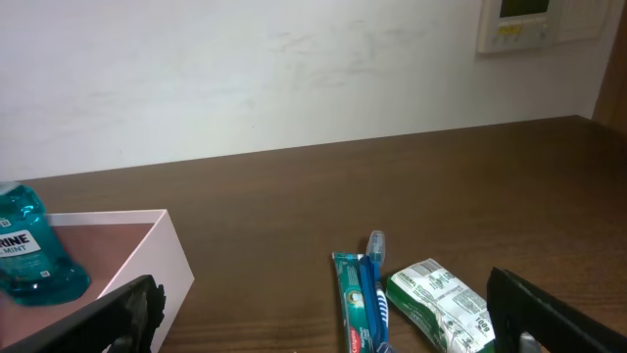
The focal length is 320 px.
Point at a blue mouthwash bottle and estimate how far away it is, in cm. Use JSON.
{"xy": [44, 279], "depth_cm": 31.0}
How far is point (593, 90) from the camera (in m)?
0.61
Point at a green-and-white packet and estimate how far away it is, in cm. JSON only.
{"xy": [445, 308], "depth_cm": 24.4}
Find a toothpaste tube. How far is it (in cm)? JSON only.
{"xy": [347, 260], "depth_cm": 32.8}
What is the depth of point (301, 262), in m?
0.35
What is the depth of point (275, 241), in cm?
38.4
